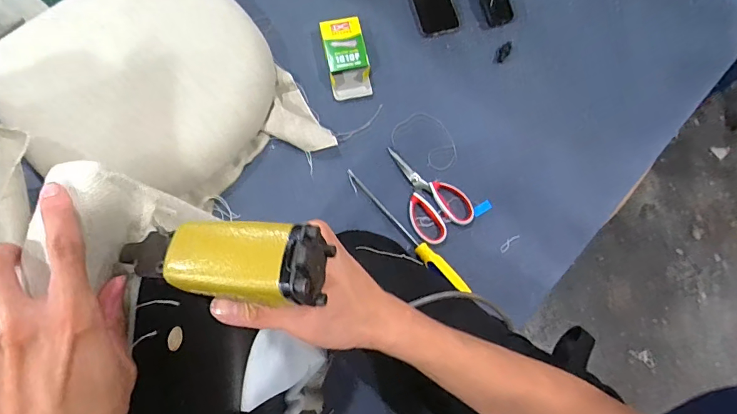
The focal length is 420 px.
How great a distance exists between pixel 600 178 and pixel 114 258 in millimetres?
759

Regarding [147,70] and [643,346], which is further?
[643,346]

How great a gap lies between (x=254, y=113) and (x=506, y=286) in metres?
0.524

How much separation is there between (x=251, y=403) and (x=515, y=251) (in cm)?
48.0

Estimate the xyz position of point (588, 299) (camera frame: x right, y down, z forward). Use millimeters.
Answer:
(750, 315, 1443)

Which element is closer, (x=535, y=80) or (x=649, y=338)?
(x=535, y=80)

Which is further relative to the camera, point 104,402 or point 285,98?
point 285,98

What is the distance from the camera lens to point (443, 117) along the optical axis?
30.94 inches

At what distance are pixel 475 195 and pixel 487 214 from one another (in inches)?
1.53

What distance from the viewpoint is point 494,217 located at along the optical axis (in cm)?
73.9

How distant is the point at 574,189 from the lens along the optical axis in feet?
2.488

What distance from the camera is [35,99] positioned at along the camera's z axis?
71.2cm

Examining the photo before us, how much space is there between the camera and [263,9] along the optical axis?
0.856 m

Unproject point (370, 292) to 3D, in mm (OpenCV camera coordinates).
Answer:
(1, 62, 308)

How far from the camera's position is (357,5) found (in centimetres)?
84.5

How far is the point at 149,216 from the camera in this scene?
0.310m

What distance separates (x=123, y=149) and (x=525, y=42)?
0.758 metres

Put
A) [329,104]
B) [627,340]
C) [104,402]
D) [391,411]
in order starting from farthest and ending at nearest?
[627,340]
[329,104]
[391,411]
[104,402]

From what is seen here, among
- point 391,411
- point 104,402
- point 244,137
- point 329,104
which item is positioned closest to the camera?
point 104,402

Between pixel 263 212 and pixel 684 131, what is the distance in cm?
176.7

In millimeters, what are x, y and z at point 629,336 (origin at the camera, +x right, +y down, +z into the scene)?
(853, 422, 1381)

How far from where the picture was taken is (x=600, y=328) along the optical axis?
141.8cm

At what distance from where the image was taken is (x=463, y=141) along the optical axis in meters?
0.771
